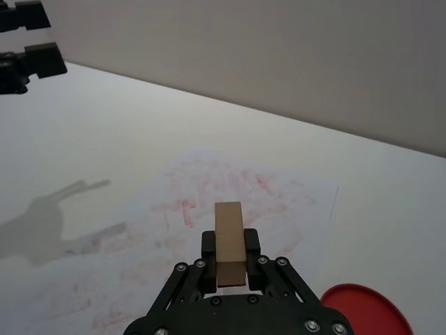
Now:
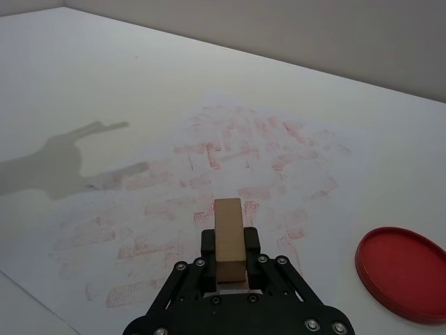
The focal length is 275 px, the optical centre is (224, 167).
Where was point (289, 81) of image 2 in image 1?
[263, 130]
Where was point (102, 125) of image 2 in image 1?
[84, 184]
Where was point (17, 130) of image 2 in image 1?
[1, 193]
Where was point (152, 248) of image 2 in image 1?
[126, 315]
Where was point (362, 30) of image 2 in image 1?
[327, 83]
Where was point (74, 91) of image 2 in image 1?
[58, 148]
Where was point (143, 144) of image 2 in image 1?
[122, 204]
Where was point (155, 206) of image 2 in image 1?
[130, 269]
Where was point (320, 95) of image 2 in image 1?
[291, 145]
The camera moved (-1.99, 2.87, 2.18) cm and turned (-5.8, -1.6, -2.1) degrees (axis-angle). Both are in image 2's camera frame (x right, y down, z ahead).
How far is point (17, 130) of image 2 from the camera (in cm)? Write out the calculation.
Same point in image 1: (1, 193)
Lens distortion: small
Without the rotation = (1, 193) rotated by (5.8, 1.6, 2.1) degrees = (14, 157)
Parallax in y = 157 - 130 = 27 px
Pixels from centre = 157 - 167 = -10 px
Depth = (focal length · move down - pixels from centre · move ahead) / parallax = (275 · 2.87 - (-10) · 2.18) / 27 = (789.25 - (-21.8)) / 27 = 811.05 / 27 = 30.0 cm
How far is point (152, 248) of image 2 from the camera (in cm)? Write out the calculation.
Same point in image 1: (126, 315)
Lens distortion: small
Without the rotation = (126, 315) rotated by (5.8, 1.6, 2.1) degrees = (134, 276)
Parallax in y = 276 - 248 = 28 px
Pixels from centre = 276 - 167 = 109 px
Depth = (focal length · move down - pixels from centre · move ahead) / parallax = (275 · 2.87 - 109 · 2.18) / 28 = (789.25 - 237.62) / 28 = 551.63 / 28 = 19.7 cm
